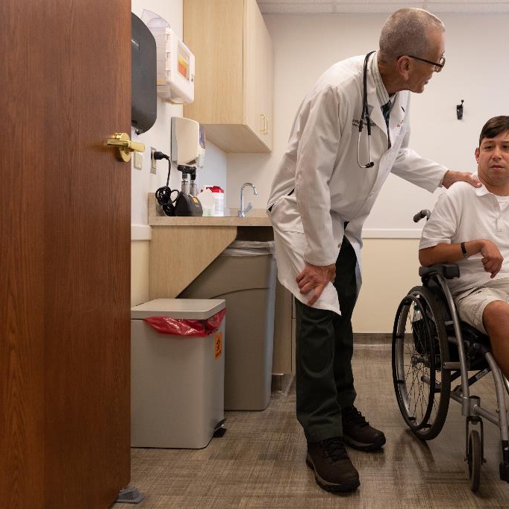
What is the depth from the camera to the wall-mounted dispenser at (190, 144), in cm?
265.0
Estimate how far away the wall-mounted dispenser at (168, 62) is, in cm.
232.2
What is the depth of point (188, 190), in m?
2.408
